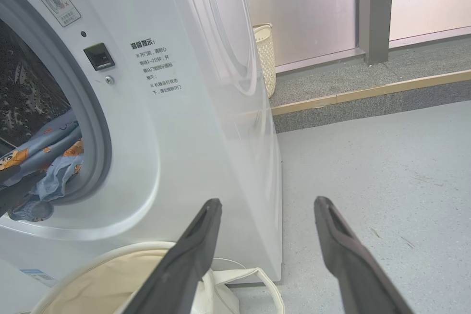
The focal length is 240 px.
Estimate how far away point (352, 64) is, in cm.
107.0
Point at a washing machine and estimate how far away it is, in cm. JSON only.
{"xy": [150, 60], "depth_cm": 21.5}
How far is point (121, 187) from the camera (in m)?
0.355
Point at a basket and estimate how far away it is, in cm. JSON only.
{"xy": [263, 36], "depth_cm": 82.7}
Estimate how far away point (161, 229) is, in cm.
38.3
